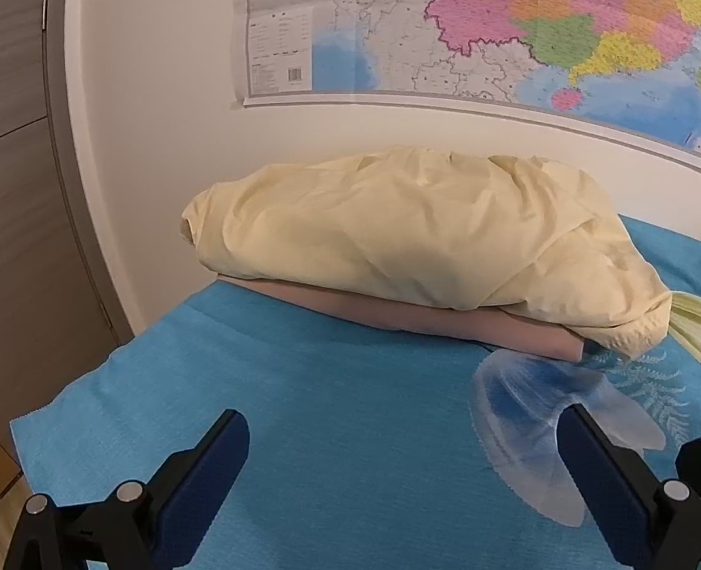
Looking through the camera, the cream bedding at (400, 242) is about 0.270 metres away.
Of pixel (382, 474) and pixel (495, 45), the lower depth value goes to pixel (382, 474).
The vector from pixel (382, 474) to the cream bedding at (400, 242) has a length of 0.157 metres.
